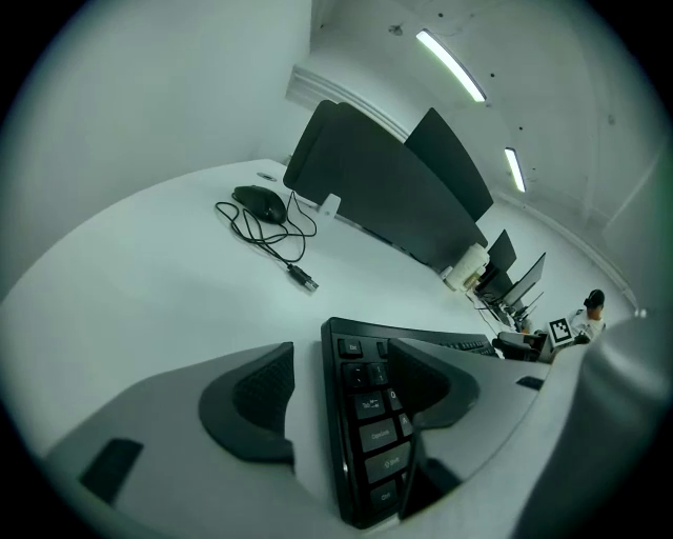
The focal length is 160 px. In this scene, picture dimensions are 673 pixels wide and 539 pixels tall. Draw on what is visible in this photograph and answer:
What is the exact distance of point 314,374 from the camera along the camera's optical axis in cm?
10.3

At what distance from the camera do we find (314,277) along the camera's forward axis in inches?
7.43

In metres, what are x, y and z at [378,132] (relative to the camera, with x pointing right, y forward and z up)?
(0.089, 0.293, 0.300)

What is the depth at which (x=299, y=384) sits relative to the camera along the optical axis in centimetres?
9.1

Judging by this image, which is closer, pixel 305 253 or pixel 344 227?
pixel 305 253

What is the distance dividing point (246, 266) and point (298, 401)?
125 millimetres

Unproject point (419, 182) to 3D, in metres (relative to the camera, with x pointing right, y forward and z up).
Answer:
(0.218, 0.378, 0.225)

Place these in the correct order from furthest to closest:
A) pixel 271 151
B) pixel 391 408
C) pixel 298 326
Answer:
pixel 271 151, pixel 298 326, pixel 391 408

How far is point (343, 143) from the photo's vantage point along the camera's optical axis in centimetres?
30.5

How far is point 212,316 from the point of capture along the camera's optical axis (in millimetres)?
94

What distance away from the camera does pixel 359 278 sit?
24.3cm

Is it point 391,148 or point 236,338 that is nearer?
point 236,338

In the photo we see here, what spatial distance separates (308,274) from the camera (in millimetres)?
188

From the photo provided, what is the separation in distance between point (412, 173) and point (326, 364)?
45.2 centimetres

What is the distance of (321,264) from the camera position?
8.55 inches

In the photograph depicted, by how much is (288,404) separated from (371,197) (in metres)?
0.430

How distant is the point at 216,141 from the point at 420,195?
1741 millimetres
